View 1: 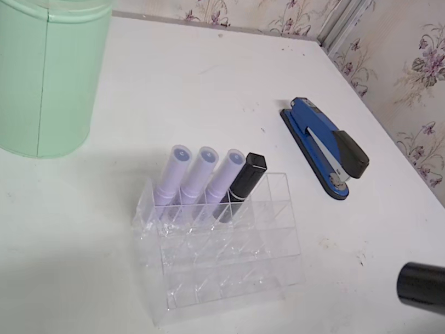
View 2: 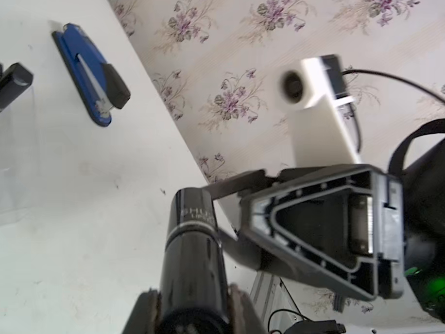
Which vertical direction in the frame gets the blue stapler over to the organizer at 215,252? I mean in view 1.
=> down
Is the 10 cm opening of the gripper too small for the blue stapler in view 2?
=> no
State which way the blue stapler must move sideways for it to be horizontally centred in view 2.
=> right
